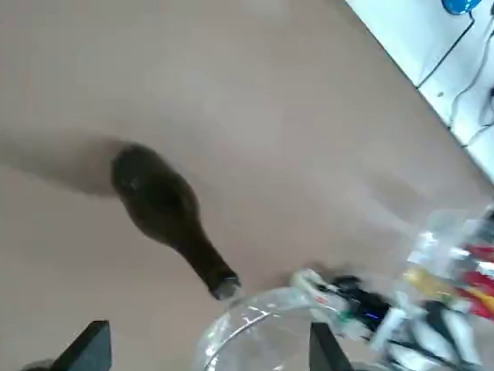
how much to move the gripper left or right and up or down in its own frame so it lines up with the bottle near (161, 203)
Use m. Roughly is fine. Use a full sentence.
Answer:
The in-plane displacement from the gripper axis to the bottle near (161, 203) amounts to 0.08 m to the left and 0.04 m up.
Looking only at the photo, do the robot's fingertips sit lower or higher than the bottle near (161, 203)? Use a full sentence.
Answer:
The robot's fingertips are lower in the photo.
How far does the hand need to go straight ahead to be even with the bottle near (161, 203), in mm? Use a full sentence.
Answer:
In the pointing direction, the distance still to close between the jaws and the bottle near (161, 203) is 244 mm.
